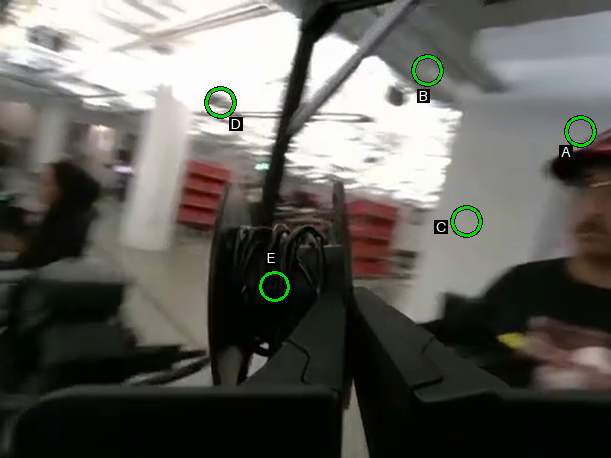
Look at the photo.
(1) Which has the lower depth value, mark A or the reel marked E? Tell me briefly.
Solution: Going with the reel marked E.
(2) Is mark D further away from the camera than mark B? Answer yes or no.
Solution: Yes
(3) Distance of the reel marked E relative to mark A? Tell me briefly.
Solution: Straight line: 11.3 ft.
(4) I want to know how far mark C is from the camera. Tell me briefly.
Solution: 11.3 ft or so.
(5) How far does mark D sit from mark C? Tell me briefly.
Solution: Straight line: 10.8 ft.
